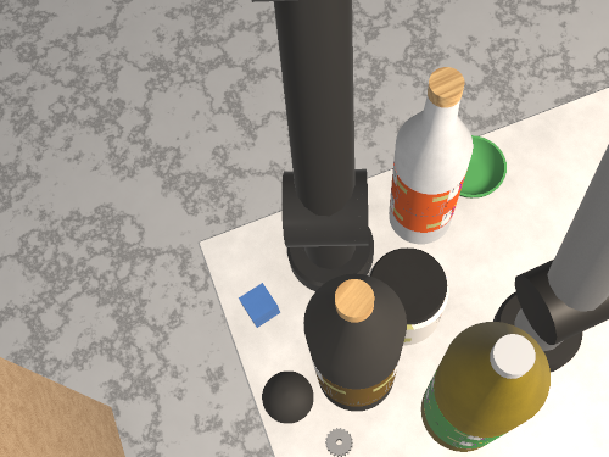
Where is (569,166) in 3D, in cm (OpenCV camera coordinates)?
(32.6, -7.6, 93.7)

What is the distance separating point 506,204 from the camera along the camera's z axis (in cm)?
92.5

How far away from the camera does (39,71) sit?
6.052 feet

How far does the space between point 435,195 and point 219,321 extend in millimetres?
901

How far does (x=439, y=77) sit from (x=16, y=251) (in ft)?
4.220

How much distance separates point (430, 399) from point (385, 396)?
111mm

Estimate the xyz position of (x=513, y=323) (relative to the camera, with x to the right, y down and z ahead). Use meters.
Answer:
(0.230, 0.105, 0.837)

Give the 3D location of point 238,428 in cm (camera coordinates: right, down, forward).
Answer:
(-13.2, 39.8, 151.0)

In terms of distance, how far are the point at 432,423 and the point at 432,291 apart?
133mm

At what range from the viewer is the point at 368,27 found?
1826 millimetres

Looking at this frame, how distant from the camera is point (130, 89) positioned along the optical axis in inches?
71.21

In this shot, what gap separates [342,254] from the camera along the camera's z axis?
2.749 ft

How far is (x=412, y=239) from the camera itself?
0.904 meters

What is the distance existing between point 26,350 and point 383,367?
1169 mm

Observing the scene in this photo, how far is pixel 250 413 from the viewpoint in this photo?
1519mm

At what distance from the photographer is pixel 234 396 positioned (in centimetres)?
153.3

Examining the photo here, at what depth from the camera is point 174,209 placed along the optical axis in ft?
5.547
